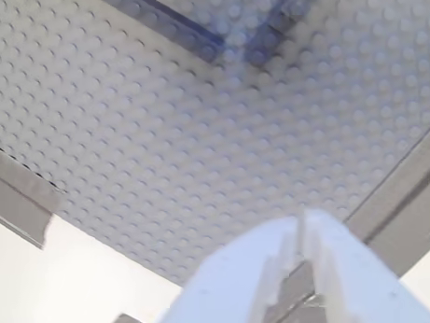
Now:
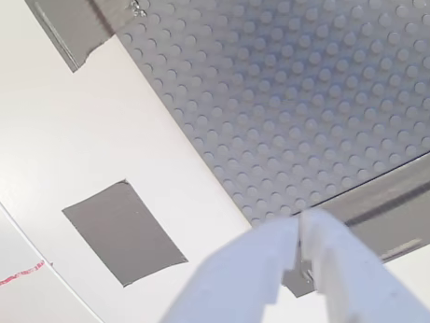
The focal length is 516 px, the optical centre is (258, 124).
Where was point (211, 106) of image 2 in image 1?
[155, 243]
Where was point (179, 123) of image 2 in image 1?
[139, 263]
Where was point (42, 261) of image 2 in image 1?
out of view
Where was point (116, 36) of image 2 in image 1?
[55, 214]
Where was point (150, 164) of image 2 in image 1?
[137, 298]
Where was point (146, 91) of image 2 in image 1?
[102, 247]
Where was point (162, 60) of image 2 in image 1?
[98, 222]
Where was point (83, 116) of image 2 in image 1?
[69, 279]
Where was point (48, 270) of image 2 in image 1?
out of view
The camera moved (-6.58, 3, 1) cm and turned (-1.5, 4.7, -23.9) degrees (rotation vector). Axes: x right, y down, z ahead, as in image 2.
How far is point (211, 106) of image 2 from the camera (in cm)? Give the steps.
Same point in image 1: (155, 243)
Lens distortion: too large to triangulate
Depth by eye ≈ 22.3 cm
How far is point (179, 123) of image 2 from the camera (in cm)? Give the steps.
Same point in image 1: (139, 263)
Lens distortion: too large to triangulate
Depth by eye ≈ 22.8 cm
